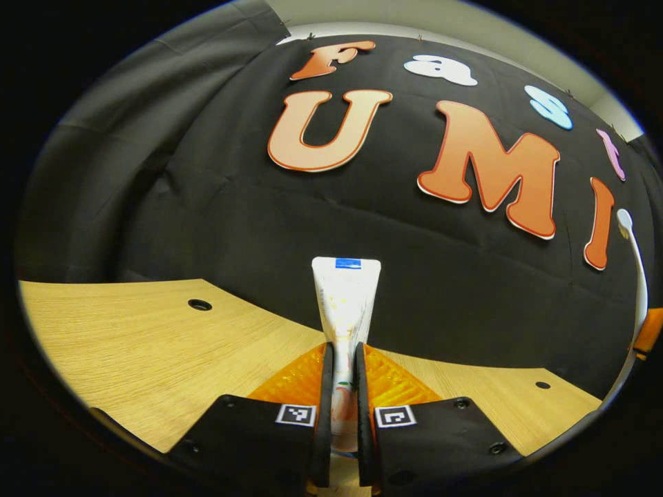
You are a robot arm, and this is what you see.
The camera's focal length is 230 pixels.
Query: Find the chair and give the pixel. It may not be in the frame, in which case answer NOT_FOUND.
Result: NOT_FOUND
Query: depth from camera for the toothpaste at (345, 304)
I need it in centimetres. It may not be in the frame, in which case answer NOT_FOUND.
Result: 14.2 centimetres
